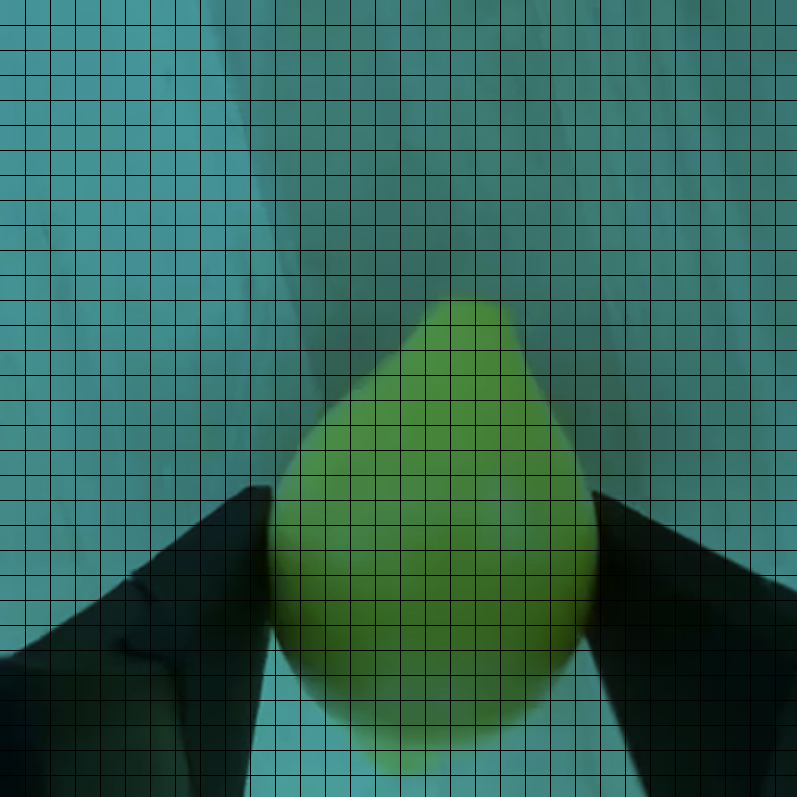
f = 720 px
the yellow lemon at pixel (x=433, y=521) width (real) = 4.3 cm
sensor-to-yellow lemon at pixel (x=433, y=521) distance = 8.0 cm
